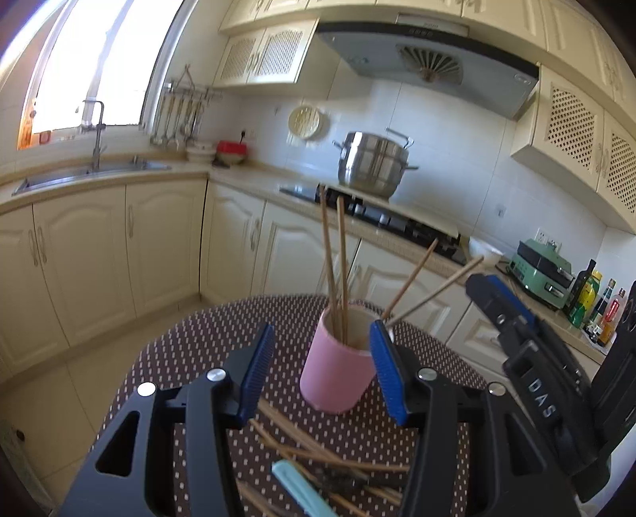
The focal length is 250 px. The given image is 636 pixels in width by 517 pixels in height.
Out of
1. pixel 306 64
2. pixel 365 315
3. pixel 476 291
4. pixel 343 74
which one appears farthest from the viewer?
pixel 343 74

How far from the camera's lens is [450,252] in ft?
2.672

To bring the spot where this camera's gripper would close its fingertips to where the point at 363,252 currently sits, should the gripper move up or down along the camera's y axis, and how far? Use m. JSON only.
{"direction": "up", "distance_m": 0.080}

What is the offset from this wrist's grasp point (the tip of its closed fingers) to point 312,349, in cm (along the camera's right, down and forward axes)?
(-0.8, 5.5, 12.5)

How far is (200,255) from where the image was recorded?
1.226 m

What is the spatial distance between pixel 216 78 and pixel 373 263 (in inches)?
64.02

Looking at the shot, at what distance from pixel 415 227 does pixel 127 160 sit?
1.567 meters

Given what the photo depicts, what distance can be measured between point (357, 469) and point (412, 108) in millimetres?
1414

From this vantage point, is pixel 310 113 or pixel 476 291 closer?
pixel 476 291

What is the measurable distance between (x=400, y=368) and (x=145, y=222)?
112.0 cm

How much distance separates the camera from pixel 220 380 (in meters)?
0.071

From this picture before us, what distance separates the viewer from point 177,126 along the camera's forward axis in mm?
1203

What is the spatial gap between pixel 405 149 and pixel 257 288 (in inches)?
34.64

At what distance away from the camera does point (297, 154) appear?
4.736ft

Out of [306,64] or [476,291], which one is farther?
[306,64]

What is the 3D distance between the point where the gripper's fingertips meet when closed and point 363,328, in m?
0.161

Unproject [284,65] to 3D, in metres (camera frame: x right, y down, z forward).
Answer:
(-0.189, -1.072, 0.970)

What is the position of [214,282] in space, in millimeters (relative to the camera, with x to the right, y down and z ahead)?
(-570, 87, 1238)

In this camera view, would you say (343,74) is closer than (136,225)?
No

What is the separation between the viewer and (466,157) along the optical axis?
97.5 centimetres

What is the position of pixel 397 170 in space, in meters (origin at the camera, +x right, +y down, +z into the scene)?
(0.314, -0.391, 0.906)

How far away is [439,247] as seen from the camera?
82.2 cm

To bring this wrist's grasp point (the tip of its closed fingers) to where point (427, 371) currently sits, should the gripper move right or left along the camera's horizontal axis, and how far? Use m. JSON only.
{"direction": "right", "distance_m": 0.039}

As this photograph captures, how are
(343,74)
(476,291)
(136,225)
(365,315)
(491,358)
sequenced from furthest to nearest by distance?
(343,74) → (136,225) → (491,358) → (365,315) → (476,291)

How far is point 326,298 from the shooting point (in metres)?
0.488

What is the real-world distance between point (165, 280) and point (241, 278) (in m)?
0.424

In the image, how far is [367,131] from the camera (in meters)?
1.191
